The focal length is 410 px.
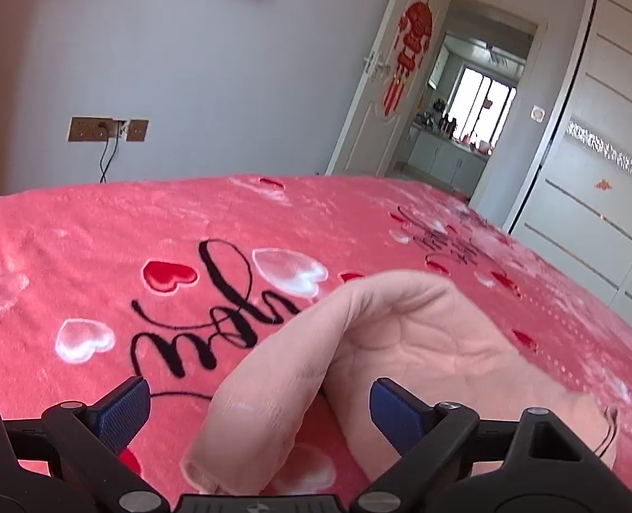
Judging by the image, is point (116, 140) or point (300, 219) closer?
point (300, 219)

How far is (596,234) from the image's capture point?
1.915 metres

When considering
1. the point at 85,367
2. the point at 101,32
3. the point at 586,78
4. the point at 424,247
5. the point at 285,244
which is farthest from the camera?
the point at 586,78

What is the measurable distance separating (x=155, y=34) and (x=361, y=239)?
1.100 metres

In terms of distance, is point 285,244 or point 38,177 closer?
point 285,244

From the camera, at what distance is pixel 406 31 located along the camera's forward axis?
7.413 ft

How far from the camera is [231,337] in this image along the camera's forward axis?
0.319 meters

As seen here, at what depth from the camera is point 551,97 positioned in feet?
6.581

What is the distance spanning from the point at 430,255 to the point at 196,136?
121.8 cm

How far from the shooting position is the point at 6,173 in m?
0.968

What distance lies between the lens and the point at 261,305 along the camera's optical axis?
1.204 ft

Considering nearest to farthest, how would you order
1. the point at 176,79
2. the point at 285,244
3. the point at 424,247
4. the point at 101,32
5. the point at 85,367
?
the point at 85,367 → the point at 285,244 → the point at 424,247 → the point at 101,32 → the point at 176,79

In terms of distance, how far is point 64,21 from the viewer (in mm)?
878

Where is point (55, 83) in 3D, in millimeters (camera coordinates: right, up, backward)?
(-758, 543, -966)

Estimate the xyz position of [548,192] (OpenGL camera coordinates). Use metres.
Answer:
(1.330, 0.381, -2.036)

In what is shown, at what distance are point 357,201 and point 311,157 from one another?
1521 millimetres

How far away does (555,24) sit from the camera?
2.097 m

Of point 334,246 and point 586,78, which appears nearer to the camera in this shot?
point 334,246

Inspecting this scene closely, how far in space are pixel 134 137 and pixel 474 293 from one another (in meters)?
1.253

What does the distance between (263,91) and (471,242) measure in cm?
121.7

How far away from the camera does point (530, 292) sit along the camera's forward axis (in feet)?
2.545

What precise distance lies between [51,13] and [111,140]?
0.525m

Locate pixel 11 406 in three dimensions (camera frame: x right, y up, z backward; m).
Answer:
(-0.175, -0.085, -0.177)
